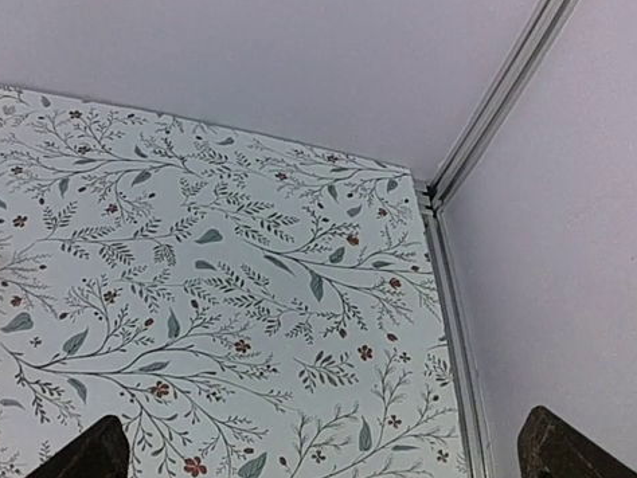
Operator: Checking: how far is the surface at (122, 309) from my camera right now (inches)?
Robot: About 16.2 in
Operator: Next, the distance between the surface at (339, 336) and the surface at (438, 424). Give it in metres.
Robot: About 0.140 m
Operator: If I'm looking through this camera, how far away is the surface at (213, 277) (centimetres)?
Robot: About 46.8 cm
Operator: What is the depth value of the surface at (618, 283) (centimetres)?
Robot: About 35.1 cm
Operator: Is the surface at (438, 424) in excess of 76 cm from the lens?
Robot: No
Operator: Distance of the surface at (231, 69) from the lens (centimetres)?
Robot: About 55.5 cm
